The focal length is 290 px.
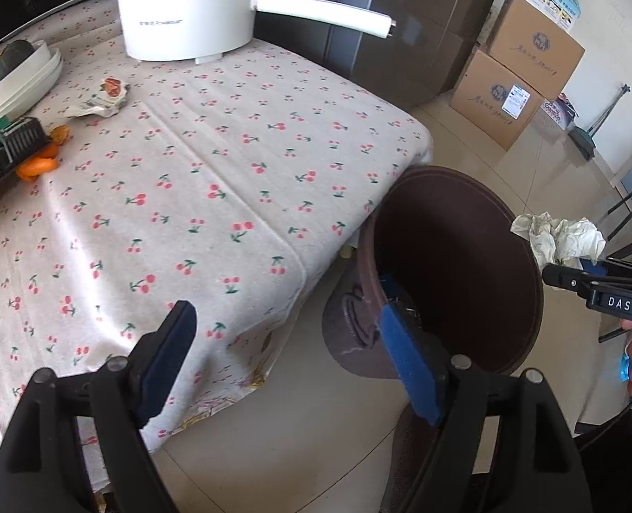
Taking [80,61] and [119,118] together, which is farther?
[80,61]

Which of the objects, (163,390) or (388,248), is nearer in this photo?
(163,390)

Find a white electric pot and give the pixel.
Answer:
(191,4)

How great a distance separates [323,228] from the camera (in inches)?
8.14

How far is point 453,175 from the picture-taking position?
0.323 metres

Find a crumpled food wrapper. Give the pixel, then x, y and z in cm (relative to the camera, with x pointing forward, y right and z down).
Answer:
(103,97), at (23.4, -25.6, -19.0)

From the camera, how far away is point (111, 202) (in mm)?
181

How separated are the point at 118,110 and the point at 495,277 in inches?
21.06

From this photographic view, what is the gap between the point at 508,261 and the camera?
0.331 metres

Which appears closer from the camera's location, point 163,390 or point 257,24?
point 163,390

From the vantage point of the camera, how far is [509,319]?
1.018 feet

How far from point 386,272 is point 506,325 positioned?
0.263m

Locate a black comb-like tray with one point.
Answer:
(3, 153)

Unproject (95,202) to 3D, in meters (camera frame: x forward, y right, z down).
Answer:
(0.177, -0.177, -0.040)

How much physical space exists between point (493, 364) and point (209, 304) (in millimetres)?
297

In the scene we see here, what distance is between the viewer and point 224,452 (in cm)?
37.0

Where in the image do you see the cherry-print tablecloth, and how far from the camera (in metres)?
[217, 162], 0.220 metres

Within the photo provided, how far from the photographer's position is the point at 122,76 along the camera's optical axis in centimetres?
27.1

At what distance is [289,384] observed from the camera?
1.459 ft

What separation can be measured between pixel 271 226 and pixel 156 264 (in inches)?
3.34

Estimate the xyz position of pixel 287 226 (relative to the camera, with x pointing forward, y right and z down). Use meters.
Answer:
(0.201, -0.020, -0.021)
